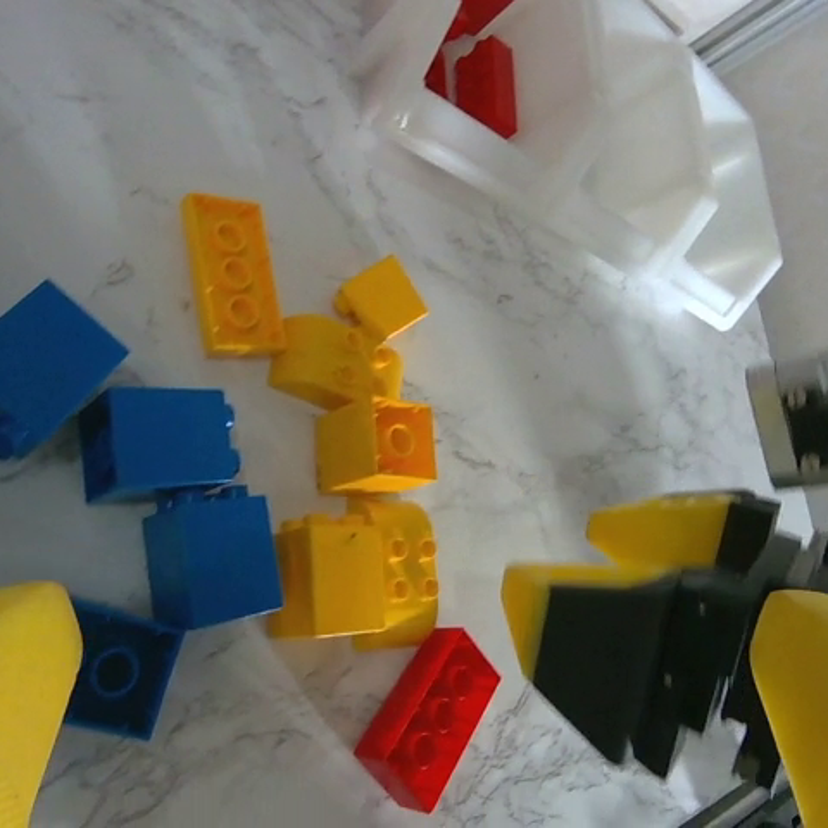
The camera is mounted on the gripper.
Operator: Where would you grab the yellow lego at column 228, row 245, its left or right side, to pull it out toward the nearest side edge of the image?
A) left
B) right
Robot: A)
Operator: If the yellow lego at column 228, row 245 shifted slightly left in the frame, would the horizontal distance between the yellow lego at column 228, row 245 and the red lego at column 413, row 746 shrink?
A) yes
B) no
Robot: B)
